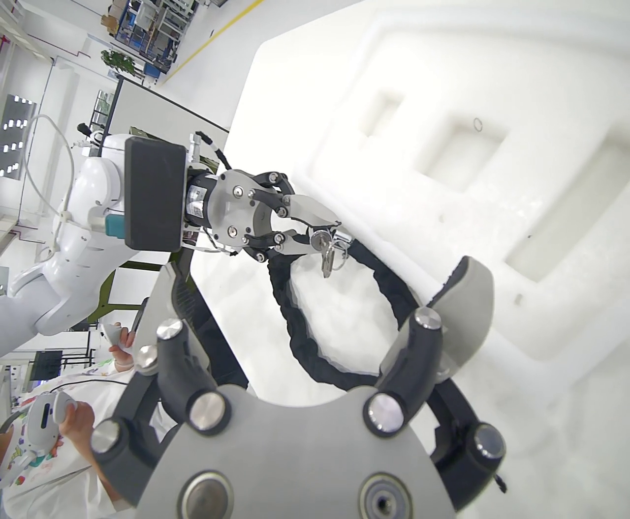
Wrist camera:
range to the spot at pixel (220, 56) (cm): 257.3
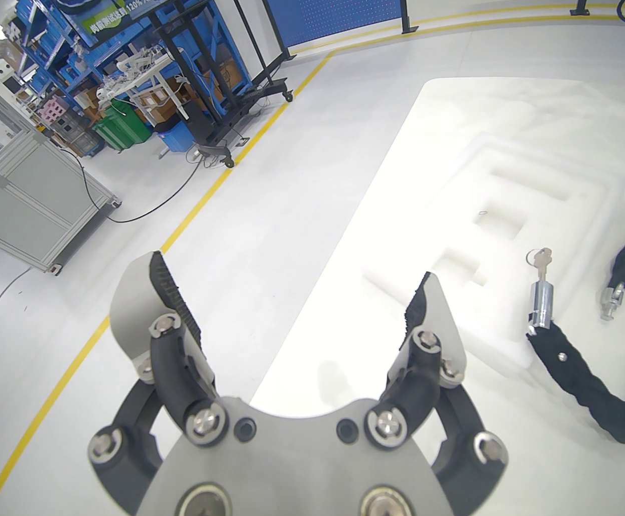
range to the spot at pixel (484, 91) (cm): 51.4
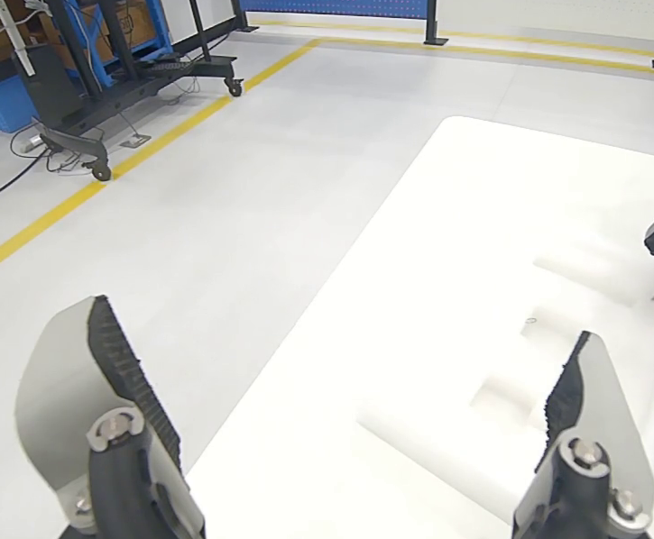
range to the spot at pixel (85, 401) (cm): 8.8
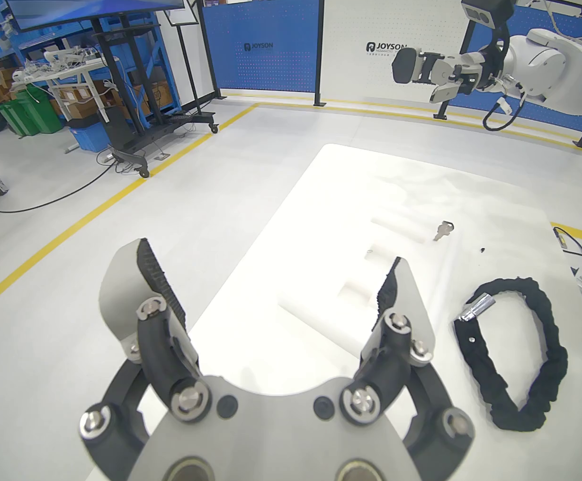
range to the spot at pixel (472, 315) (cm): 31.8
